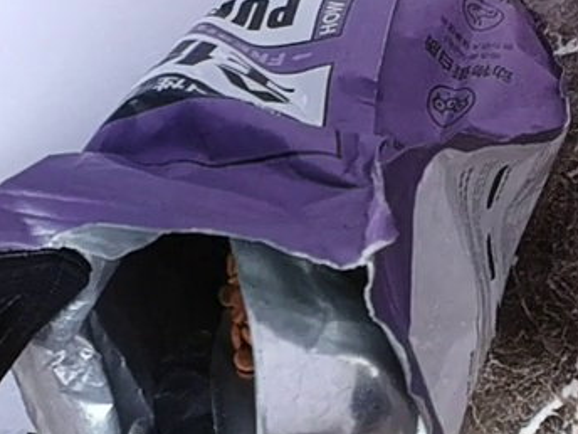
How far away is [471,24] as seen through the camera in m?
0.210

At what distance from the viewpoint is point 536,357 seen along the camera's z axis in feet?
0.814

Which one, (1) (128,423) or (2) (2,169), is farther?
(2) (2,169)

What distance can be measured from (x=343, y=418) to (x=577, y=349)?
182mm

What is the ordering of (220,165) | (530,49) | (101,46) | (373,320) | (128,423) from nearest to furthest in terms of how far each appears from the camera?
(373,320) < (220,165) < (128,423) < (530,49) < (101,46)

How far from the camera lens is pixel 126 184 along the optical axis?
0.116 m

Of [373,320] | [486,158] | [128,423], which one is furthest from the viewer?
[128,423]

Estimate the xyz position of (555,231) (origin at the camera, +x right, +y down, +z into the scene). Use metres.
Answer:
(0.132, 0.006, 0.265)

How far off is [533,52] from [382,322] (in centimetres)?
17.4

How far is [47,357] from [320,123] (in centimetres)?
11.1

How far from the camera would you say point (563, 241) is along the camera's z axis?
0.846 ft

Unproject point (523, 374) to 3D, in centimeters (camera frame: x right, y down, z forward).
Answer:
(11.2, 7.3, 25.1)

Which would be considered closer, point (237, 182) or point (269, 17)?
point (237, 182)

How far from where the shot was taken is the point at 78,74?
56.0cm

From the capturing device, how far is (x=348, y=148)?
5.31 inches

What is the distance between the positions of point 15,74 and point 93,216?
51.5 centimetres

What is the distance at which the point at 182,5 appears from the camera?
563 millimetres

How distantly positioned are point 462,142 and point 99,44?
48.7 cm

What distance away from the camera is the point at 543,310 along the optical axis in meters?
0.255

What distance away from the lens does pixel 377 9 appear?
189mm

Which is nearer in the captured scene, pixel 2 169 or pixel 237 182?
pixel 237 182

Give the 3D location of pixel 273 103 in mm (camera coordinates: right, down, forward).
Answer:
(-4, -30, 151)

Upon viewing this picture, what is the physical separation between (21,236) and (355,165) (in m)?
0.075
